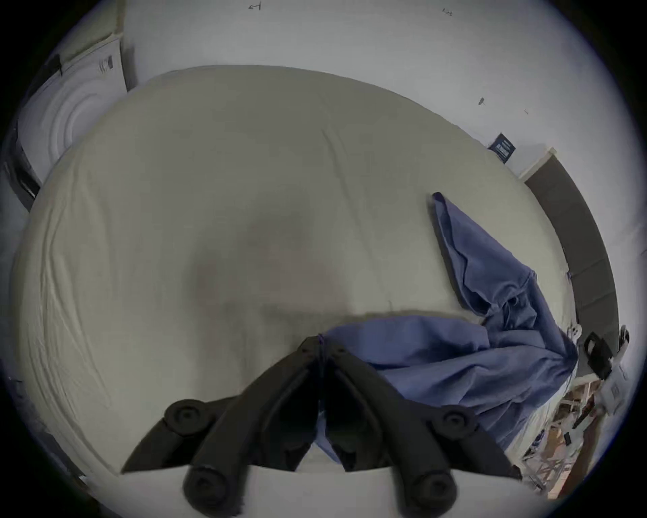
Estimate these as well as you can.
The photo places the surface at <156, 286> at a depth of 112 millimetres.
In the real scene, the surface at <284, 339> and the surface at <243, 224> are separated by 95 millimetres, point to point.
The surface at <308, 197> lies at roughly 172 millimetres from the camera.
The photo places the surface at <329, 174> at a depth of 191 millimetres.
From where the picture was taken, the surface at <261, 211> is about 155 millimetres away.
